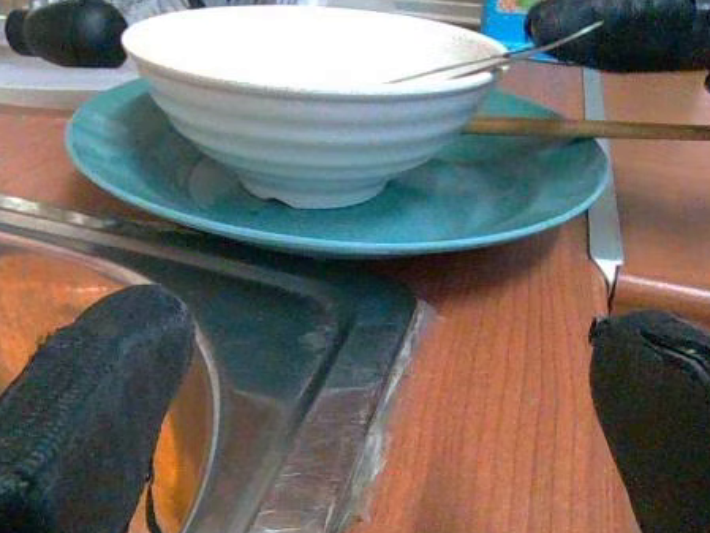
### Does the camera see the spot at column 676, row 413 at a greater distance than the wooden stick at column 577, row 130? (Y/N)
N.

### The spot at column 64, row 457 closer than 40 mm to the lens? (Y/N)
N.

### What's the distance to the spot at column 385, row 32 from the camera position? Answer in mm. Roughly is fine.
The spot at column 385, row 32 sits about 335 mm away.

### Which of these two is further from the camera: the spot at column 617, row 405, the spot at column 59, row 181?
Looks like the spot at column 59, row 181.

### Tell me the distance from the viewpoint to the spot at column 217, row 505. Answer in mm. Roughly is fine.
150 mm from the camera.

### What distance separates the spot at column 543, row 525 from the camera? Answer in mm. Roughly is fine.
158 mm or so.

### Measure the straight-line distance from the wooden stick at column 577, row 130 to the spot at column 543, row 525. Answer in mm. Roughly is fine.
I get 195 mm.

